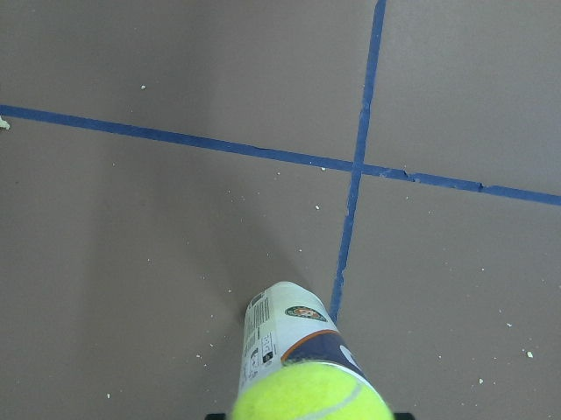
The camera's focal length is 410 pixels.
The 3D distance between point (114, 357) and the container @ (280, 329) comes to 22 cm.
Measured in 3D, the distance from point (204, 216) to the ball @ (311, 394) is 24 cm.
The camera is separated from the container @ (280, 329) by 25 cm.
The ball @ (311, 394) is at a depth of 18 cm.
In this image, the depth of point (80, 400) is roughly 38 cm.
The depth of point (204, 216) is 39 cm.
